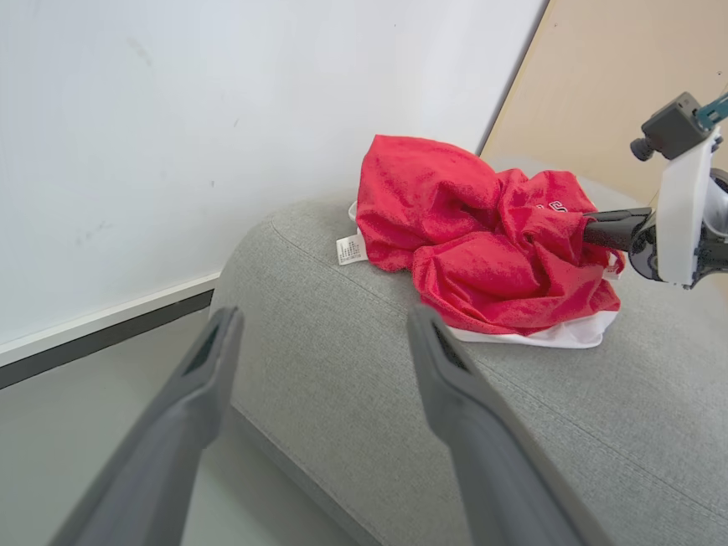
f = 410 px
From the look of it, the beige panel @ [650, 41] is 1204 millimetres from the camera.
Given the spot at pixel [183, 327] and the plain white wall @ [28, 117], the farther one from the lens is the spot at pixel [183, 327].
The distance from the camera to the spot at pixel [487, 261] is 348 millimetres.
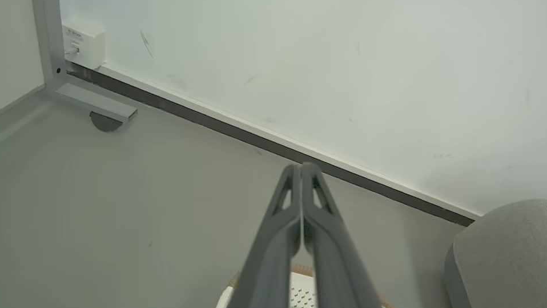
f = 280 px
From the look of it, the seat @ [523, 280] is 446 millimetres from the camera.
Given the spot at pixel [438, 75] and the spot at pixel [310, 122], the farther one from the lens is the spot at pixel [310, 122].
The distance from the camera to the spot at pixel [401, 175] is 805 millimetres.
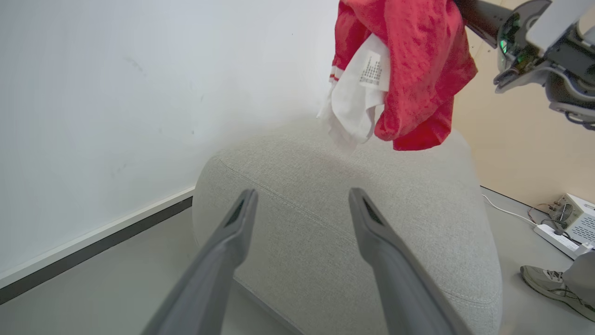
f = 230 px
From the look of it, the spot at pixel [402, 196] is 387 millimetres from the camera.
Given the spot at pixel [300, 27] and the spot at pixel [79, 45], the farther one from the lens is the spot at pixel [300, 27].
The distance from the camera to the spot at pixel [54, 92] is 356 millimetres.
